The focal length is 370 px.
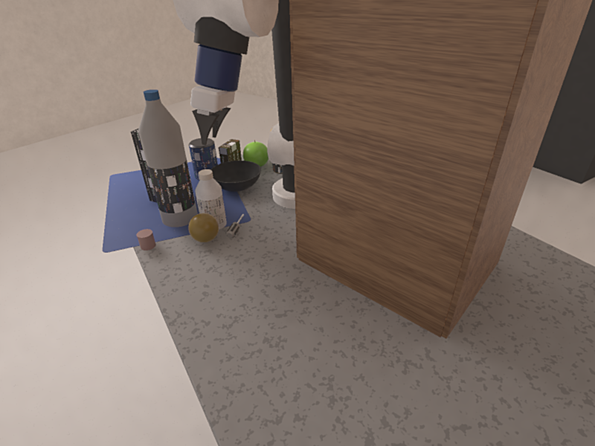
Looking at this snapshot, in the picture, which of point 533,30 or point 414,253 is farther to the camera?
point 414,253

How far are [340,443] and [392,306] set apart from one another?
0.830ft

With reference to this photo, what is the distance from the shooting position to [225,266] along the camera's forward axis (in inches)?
30.58

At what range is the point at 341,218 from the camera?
64.9 cm

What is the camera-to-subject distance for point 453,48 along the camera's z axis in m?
0.415

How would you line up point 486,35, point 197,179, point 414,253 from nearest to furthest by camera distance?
point 486,35, point 414,253, point 197,179

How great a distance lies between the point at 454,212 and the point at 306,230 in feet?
0.996

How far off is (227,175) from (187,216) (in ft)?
0.810

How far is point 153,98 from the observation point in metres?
0.764

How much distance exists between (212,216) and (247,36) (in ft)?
1.354

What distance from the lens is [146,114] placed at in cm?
77.5

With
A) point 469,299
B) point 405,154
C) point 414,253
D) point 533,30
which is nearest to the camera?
point 533,30

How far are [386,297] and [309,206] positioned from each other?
21.6 cm

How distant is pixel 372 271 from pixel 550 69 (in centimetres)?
38.3

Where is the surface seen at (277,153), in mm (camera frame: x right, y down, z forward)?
(-48, -170, 907)

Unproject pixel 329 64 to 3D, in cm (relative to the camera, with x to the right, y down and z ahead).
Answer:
(4.5, -22.8, 53.3)

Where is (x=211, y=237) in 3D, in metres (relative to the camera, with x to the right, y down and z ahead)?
(-0.191, 0.032, 0.825)

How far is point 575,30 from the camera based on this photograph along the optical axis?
1.630 feet

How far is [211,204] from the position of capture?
2.784 ft

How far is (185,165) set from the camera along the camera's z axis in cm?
85.3

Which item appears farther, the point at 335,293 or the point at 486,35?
the point at 335,293

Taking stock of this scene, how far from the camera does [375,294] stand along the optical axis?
67.5cm

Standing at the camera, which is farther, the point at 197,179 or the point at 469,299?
the point at 197,179
